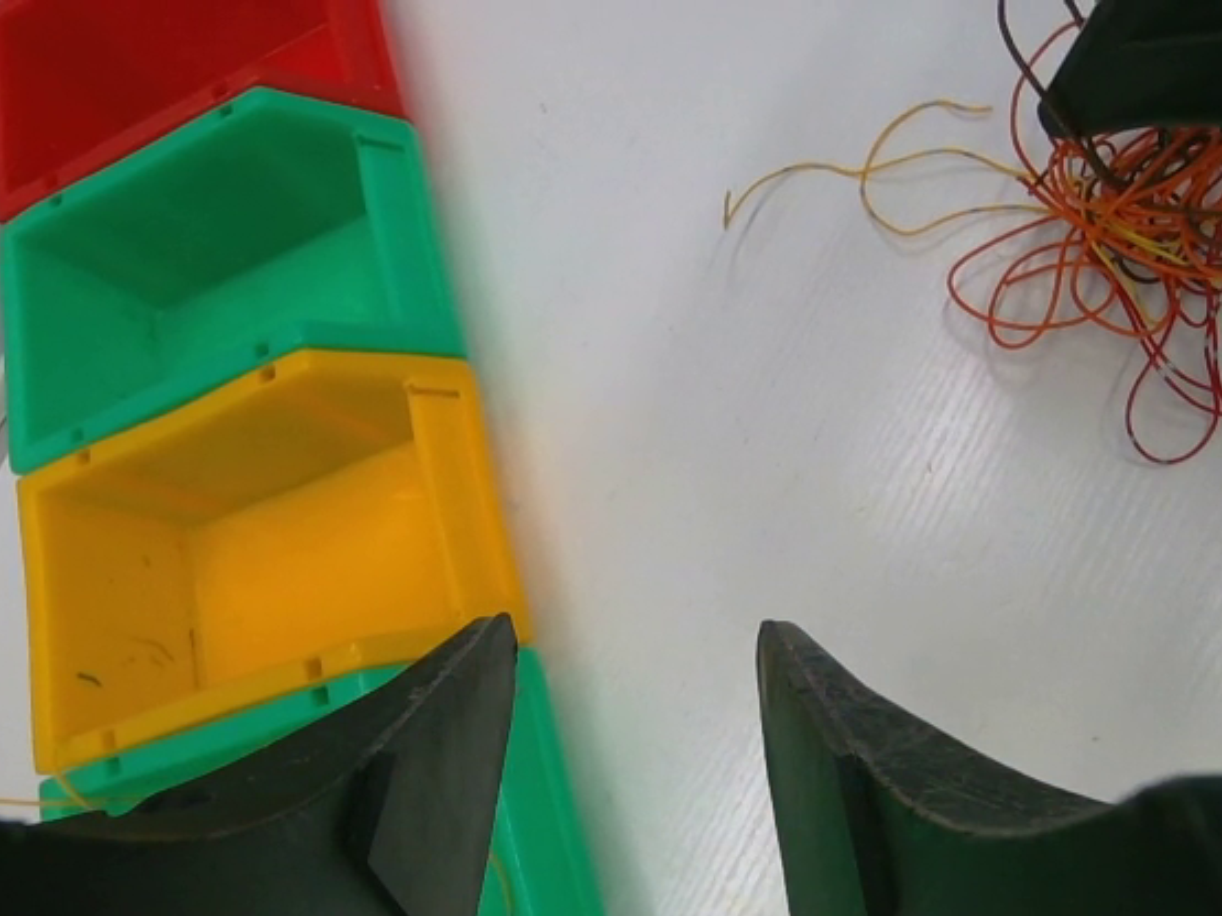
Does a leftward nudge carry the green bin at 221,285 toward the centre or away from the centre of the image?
Away from the centre

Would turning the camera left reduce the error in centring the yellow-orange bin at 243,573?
Yes

